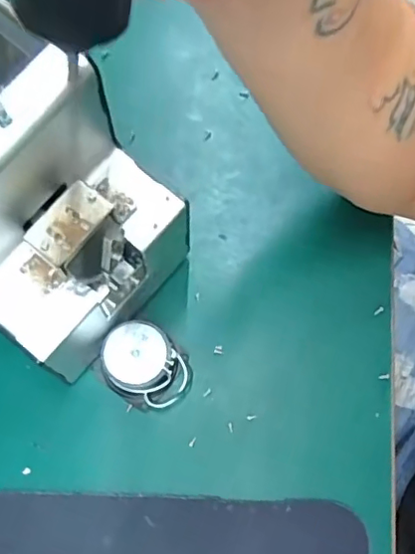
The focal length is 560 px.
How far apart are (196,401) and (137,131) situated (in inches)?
8.04

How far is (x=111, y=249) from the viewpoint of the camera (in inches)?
12.63

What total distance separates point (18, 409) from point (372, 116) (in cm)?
28.0

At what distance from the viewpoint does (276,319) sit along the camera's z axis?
397mm

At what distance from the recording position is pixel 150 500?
346 millimetres

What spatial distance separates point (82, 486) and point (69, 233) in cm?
16.6

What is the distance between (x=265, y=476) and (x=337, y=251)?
0.17 m

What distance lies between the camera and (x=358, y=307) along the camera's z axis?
0.40 metres

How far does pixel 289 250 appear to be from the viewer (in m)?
0.41

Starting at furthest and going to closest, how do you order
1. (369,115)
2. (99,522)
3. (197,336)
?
(197,336), (99,522), (369,115)

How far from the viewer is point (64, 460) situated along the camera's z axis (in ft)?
1.18

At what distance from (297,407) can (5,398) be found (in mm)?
202

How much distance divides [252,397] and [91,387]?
0.364 feet

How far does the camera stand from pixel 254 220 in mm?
422

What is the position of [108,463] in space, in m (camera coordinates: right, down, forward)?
(-0.066, 0.124, 0.357)

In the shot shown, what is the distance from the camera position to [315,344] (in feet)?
1.28

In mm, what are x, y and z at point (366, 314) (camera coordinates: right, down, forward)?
(111, 28, 397)

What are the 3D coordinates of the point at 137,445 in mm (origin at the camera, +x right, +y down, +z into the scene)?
(-47, 112, 361)

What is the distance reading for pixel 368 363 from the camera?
38.3 cm

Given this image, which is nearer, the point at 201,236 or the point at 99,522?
the point at 99,522

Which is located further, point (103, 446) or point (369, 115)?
point (103, 446)

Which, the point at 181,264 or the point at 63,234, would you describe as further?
the point at 181,264

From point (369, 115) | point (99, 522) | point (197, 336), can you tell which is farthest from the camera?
point (197, 336)
